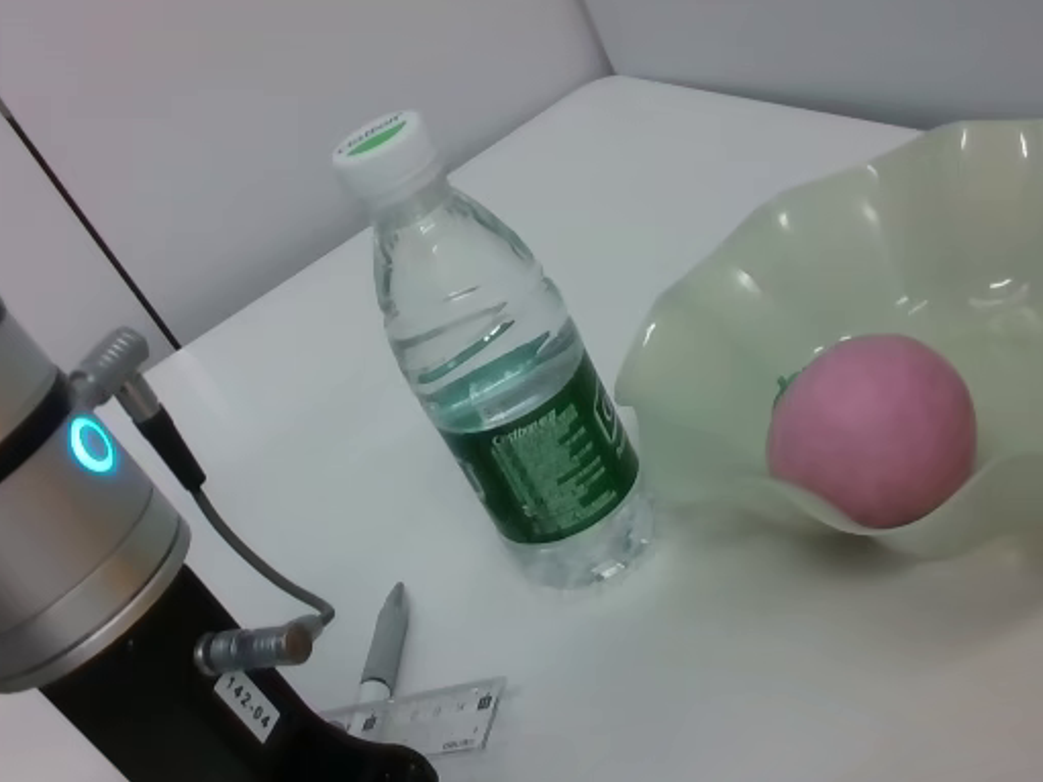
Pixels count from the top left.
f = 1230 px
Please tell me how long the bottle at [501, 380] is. 17.9 cm, roughly.
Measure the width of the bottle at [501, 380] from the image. Close to 5.9 cm.
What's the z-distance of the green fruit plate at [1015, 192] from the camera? I'd say 46.4 cm.
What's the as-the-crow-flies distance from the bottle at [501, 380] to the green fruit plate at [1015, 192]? Somewhere around 21.2 cm.
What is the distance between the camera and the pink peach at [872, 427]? Maybe 37.9 cm.
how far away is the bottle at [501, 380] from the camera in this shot About 40.4 cm.
